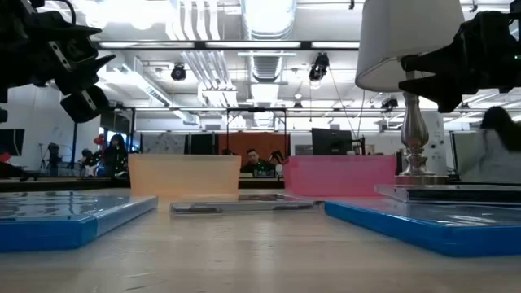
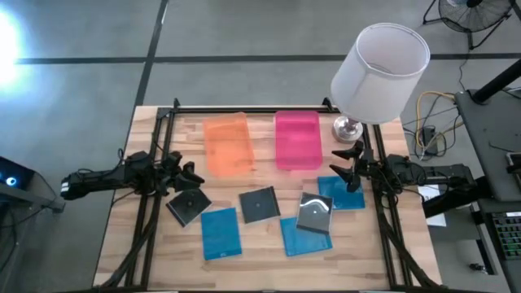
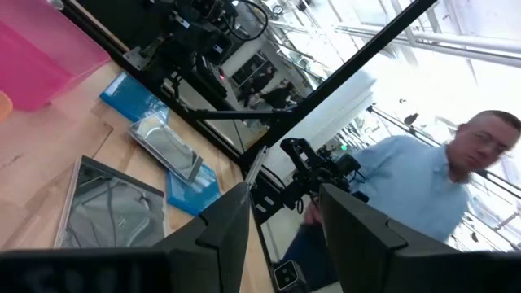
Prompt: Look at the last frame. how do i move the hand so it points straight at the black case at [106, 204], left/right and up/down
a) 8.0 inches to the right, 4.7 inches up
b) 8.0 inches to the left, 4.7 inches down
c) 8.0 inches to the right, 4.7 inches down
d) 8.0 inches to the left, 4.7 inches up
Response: b) 8.0 inches to the left, 4.7 inches down

